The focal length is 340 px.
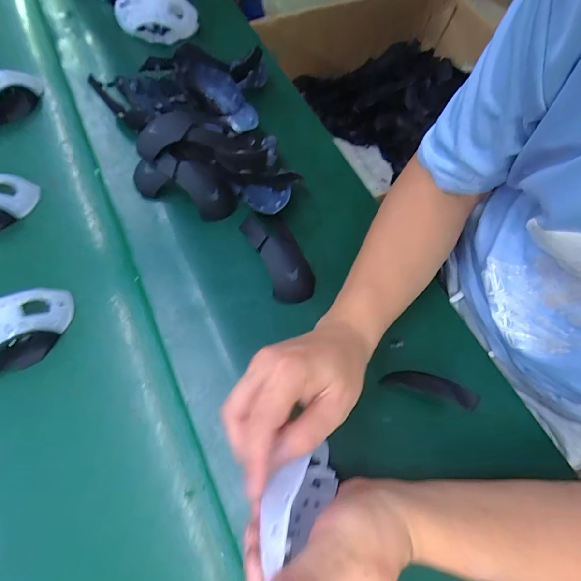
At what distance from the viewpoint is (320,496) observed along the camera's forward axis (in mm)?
269

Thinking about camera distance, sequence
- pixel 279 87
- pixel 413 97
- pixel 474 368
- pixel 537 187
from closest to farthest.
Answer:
1. pixel 537 187
2. pixel 474 368
3. pixel 279 87
4. pixel 413 97

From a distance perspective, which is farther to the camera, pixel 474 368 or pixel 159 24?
pixel 159 24

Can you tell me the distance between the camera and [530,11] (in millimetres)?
219

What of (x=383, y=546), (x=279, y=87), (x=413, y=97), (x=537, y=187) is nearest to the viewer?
(x=383, y=546)

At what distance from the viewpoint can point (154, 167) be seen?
15.32 inches

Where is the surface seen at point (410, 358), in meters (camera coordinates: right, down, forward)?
(0.125, 0.071, 0.353)

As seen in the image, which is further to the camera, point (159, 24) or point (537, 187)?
point (159, 24)

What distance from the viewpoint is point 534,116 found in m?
0.240

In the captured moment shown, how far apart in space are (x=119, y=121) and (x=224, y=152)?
0.561 ft

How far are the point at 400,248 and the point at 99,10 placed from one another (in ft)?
2.467

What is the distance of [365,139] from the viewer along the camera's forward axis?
0.741 meters

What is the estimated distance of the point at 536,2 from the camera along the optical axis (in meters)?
0.213

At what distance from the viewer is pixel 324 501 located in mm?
265

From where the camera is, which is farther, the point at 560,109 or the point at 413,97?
the point at 413,97

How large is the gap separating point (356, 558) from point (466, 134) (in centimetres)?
32.9

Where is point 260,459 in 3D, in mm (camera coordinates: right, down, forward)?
(-19, 106, 213)

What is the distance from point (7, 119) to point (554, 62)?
0.644 m

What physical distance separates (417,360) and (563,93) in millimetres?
245

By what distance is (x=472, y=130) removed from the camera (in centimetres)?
28.4

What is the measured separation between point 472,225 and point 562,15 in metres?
0.212

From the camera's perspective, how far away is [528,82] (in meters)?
0.232

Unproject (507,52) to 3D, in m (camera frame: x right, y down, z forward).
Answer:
(0.156, -0.171, 0.244)
